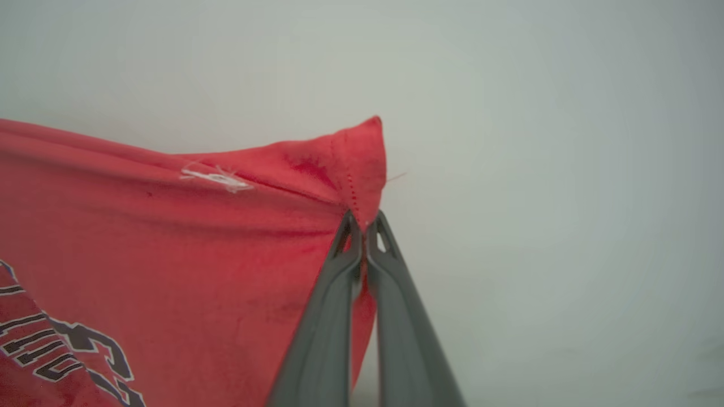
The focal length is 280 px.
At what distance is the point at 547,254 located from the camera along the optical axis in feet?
0.960

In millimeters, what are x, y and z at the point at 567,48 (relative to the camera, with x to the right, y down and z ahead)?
(179, -132, 233)

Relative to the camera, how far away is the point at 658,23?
222mm

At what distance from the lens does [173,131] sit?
28.9cm

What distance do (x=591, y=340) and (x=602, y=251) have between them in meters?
0.124

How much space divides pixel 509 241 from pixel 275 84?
0.286 metres

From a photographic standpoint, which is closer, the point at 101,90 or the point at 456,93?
the point at 456,93

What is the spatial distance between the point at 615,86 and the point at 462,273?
0.228 m

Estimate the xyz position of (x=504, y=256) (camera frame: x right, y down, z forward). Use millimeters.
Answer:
(155, 61, 298)

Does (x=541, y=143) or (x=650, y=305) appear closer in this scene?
(x=541, y=143)

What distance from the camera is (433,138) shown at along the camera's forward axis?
266 mm

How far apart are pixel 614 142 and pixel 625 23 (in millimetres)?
102

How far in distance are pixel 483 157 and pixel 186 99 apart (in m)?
0.302

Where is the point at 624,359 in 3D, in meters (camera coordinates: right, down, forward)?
(0.335, 0.202, 0.332)

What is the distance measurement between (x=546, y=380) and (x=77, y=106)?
658 millimetres

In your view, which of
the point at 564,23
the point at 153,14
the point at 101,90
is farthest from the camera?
the point at 101,90

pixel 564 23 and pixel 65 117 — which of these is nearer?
pixel 564 23

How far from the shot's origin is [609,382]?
34.6 cm

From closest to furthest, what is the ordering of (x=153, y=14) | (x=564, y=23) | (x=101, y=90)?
(x=564, y=23) → (x=153, y=14) → (x=101, y=90)

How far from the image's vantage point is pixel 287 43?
25.2cm

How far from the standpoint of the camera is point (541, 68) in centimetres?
23.9

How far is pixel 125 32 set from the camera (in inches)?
10.29

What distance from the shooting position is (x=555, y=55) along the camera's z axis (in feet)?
0.772
